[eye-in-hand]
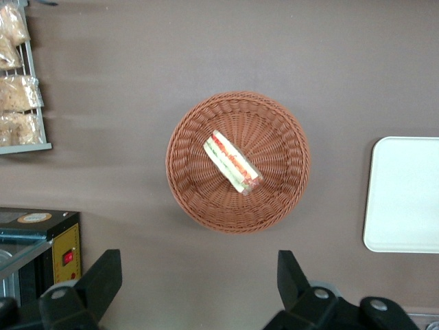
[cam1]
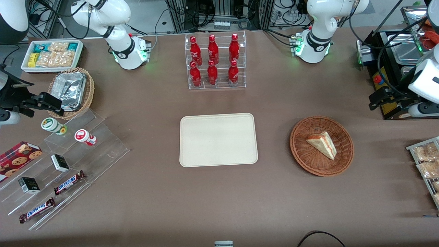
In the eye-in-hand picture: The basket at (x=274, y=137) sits 57 centimetres from the camera.
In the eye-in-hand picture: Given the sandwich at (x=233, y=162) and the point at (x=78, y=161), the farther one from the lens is the point at (x=78, y=161).
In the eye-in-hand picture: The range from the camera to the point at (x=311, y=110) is 57 centimetres.
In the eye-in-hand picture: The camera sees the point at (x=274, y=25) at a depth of 55 centimetres.
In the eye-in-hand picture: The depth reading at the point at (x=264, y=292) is 65 centimetres.
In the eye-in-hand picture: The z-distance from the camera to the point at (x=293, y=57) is 56 centimetres.
